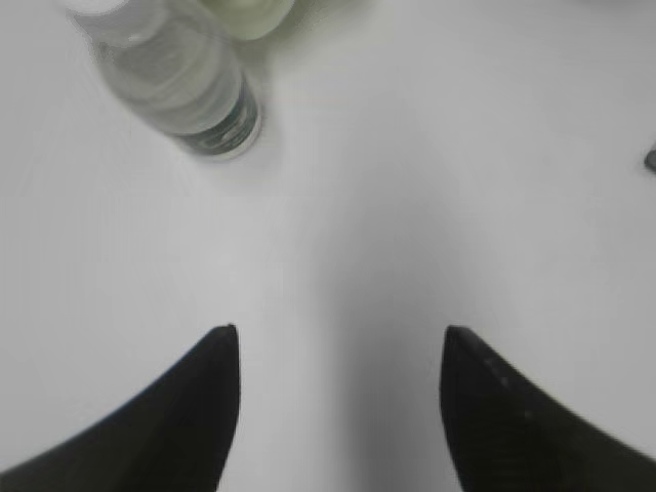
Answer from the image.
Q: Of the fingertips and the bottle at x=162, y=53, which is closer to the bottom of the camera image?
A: the fingertips
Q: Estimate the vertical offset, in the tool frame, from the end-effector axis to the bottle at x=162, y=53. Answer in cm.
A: up by 6.8 cm
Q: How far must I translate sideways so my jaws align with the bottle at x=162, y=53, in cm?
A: left by 7.5 cm
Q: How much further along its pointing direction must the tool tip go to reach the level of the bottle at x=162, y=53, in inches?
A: approximately 5.1 in
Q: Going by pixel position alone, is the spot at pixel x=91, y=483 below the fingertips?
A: yes
